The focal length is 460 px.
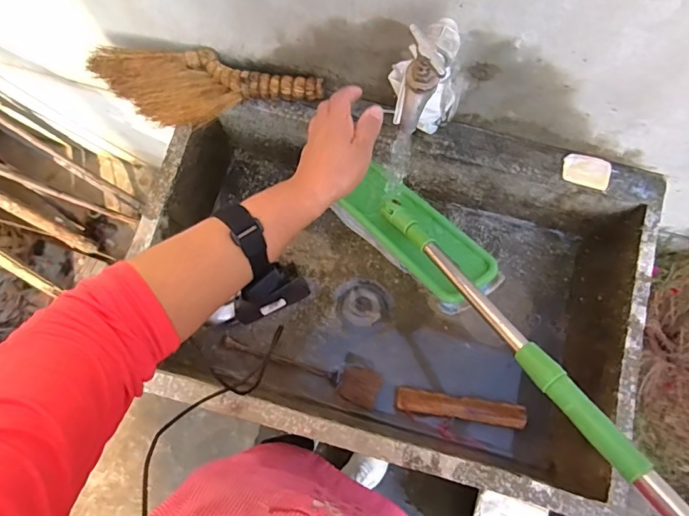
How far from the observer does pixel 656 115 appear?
572 mm

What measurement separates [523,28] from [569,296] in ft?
1.733

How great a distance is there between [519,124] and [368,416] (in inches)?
21.39

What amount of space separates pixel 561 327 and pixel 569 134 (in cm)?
36.1

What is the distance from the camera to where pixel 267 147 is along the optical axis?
2.880 feet

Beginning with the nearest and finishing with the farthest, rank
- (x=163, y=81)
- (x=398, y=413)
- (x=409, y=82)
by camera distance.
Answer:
(x=409, y=82)
(x=163, y=81)
(x=398, y=413)

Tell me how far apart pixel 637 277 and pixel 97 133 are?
1423 millimetres

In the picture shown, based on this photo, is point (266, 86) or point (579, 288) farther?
point (579, 288)

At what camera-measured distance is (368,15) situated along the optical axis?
0.542m

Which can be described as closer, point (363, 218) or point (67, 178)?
point (363, 218)

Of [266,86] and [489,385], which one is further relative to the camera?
[489,385]

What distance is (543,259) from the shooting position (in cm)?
87.3

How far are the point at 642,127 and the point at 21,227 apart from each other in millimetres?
1537

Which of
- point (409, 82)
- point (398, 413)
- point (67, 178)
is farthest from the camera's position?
point (67, 178)

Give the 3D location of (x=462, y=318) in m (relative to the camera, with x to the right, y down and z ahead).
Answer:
(0.217, 0.111, 0.859)

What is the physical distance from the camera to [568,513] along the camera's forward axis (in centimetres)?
62.1

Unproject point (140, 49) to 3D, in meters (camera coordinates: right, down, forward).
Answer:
(-0.331, -0.340, 0.735)

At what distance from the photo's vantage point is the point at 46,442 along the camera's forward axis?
24.2 cm

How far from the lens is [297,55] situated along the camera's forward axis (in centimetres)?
66.0

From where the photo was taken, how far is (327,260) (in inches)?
35.02

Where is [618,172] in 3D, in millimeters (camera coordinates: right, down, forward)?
(409, -129, 689)

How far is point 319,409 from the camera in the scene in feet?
2.723

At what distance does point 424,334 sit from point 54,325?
0.670 metres
